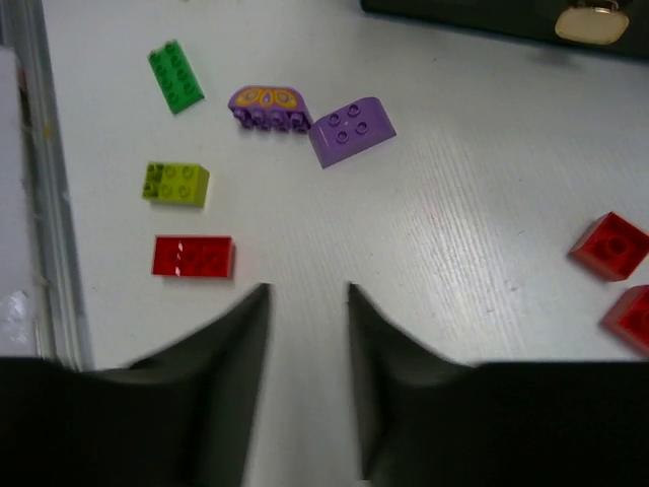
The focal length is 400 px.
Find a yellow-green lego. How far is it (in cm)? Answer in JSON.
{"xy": [174, 183], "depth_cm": 32.0}
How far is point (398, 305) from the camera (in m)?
0.289
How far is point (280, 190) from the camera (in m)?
0.322
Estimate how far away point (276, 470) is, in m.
0.286
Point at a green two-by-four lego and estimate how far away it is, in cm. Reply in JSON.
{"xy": [176, 80], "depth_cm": 35.0}
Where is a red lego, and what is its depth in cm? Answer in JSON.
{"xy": [614, 248], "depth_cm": 25.2}
